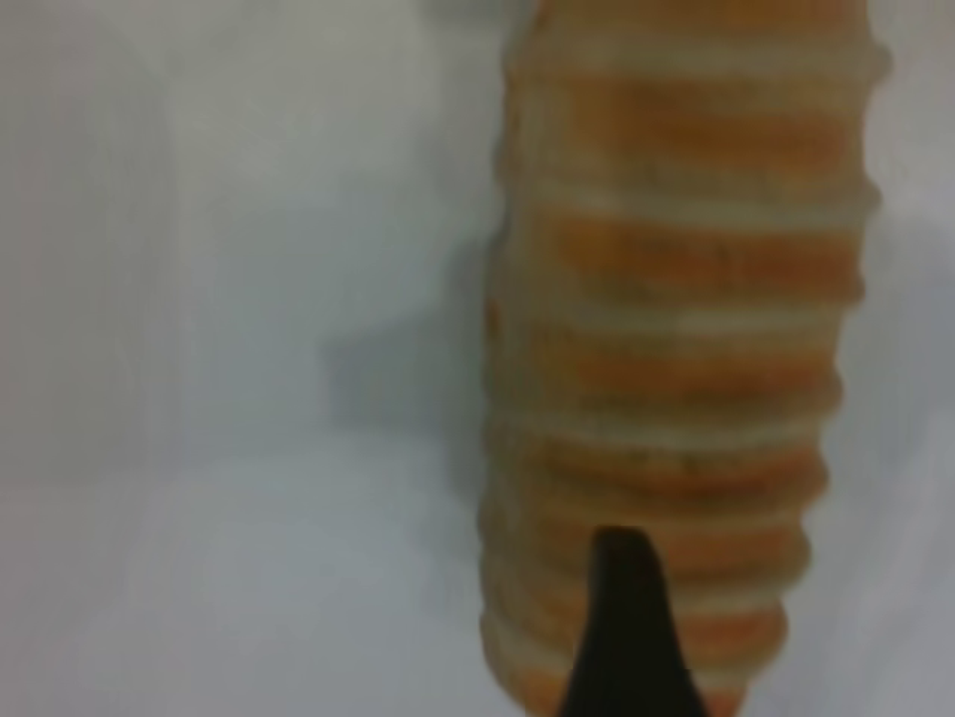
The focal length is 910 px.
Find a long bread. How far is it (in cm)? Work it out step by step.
Location: (679, 344)
Edges: (484, 342), (838, 369)
Apparent size = √((838 - 484)² + (369 - 342)²) = 355 px
Actual size ≈ 6.2 cm
Distance from the camera = focal length · actual size / apparent size = 910 · 6.2 / 355 = 15.9 cm
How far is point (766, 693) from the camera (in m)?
0.23
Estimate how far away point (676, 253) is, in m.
0.14
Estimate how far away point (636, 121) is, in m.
0.14
